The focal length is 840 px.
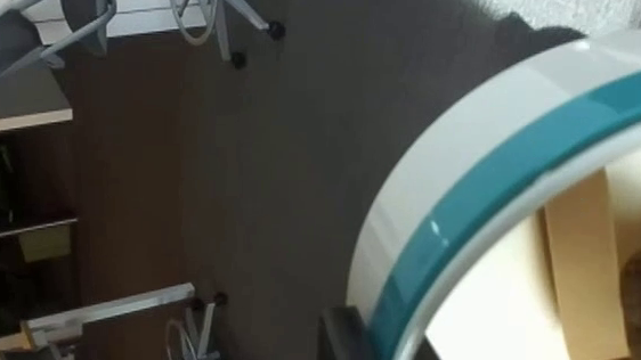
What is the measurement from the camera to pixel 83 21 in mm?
3226

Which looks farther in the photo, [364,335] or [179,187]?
[179,187]

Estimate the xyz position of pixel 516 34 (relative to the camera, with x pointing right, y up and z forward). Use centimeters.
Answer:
(50.2, 37.6, 231.2)

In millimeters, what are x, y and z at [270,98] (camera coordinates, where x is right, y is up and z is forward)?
(-224, 353, 3692)

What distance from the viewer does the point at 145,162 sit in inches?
218.85

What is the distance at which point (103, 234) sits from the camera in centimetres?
680.3

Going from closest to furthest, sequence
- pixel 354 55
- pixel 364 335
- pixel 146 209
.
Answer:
pixel 364 335
pixel 354 55
pixel 146 209

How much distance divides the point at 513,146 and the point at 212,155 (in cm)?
433.5

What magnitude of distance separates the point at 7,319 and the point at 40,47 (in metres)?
5.067

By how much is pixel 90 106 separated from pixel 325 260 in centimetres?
372.3

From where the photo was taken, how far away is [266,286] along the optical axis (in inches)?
162.60

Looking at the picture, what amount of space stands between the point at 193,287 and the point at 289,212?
60.39 inches

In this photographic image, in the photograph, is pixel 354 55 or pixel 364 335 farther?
pixel 354 55

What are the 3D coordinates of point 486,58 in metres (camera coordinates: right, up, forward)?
(0.451, 0.332, 2.436)

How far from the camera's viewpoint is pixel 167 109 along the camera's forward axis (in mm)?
4974

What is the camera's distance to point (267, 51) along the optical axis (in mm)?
3632

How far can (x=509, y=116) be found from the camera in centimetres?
14.9

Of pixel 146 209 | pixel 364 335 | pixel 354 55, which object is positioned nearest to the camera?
pixel 364 335

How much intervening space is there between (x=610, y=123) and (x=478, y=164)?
0.83 inches

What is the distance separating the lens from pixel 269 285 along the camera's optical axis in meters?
4.074

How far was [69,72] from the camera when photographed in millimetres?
6848

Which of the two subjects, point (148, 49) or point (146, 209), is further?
point (146, 209)

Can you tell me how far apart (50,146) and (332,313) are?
7.633m
